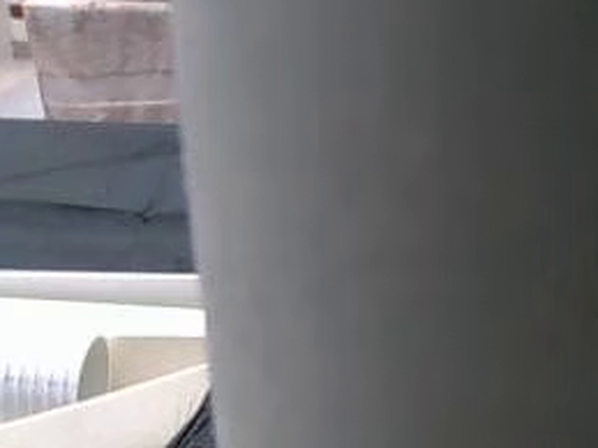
The nearer to the camera, of the spot at (257, 220) and the spot at (26, 280), is the spot at (257, 220).
Relative to the camera, the spot at (93, 95) sits at a depth of 1.247m.
In this image, the depth of the spot at (75, 183) is roughly 0.608m.
The straight-line distance between the spot at (75, 183) and the spot at (79, 188) is 0.011m.
The spot at (331, 250) and the spot at (93, 95) sit about 1.240m from each other.
Straight-line distance, the spot at (26, 280) to the spot at (257, 220): 0.395m.
